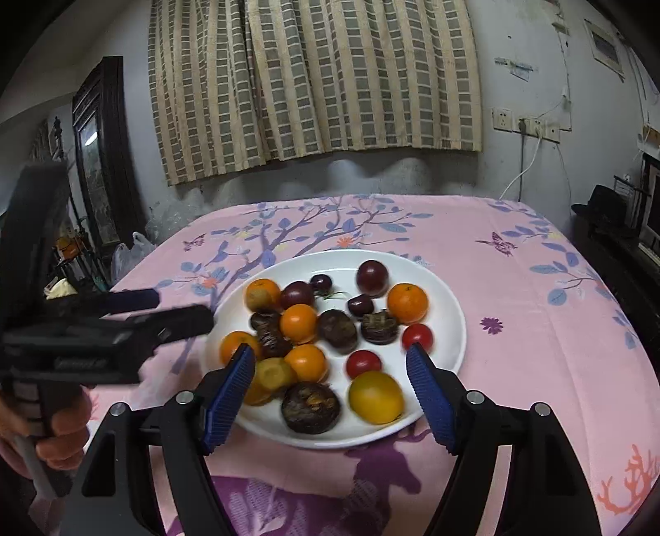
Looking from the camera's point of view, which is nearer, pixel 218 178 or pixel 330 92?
pixel 330 92

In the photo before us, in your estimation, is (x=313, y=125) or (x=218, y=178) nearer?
(x=313, y=125)

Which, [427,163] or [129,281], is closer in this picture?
[129,281]

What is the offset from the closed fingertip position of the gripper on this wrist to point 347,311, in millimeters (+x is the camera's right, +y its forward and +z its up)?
(15, 131, 6)

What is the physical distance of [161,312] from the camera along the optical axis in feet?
0.34

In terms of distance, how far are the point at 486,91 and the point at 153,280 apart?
1.19 metres

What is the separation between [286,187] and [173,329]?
40.27 inches

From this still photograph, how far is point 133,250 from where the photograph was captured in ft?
3.18

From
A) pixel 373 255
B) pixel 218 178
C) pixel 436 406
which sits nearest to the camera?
pixel 436 406

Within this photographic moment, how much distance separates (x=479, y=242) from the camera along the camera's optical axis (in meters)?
0.36

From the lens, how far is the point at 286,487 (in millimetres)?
134

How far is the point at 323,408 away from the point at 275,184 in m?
1.04

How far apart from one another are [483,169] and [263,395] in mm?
1038

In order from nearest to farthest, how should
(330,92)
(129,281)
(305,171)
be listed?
(129,281)
(330,92)
(305,171)

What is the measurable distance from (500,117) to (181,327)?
1.11m

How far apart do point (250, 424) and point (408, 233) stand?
14.56 inches

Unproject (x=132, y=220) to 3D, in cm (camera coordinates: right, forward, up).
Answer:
(-123.8, 118.6, 37.4)

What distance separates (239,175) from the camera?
103.5cm

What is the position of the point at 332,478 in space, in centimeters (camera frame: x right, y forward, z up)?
(0.1, 13.9, -13.8)

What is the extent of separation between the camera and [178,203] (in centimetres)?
114.9

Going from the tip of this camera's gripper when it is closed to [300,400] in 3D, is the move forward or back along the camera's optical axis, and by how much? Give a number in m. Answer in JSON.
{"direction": "forward", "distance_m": 0.032}

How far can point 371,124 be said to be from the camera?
752mm

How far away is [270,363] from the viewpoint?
0.17m

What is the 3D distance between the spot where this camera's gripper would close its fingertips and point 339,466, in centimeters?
9.7

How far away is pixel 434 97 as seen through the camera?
0.60m

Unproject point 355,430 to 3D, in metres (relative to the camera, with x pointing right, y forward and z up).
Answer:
(0.016, 0.152, -0.102)

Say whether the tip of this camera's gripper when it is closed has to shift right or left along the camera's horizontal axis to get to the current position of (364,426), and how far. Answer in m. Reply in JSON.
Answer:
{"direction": "right", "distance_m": 0.021}
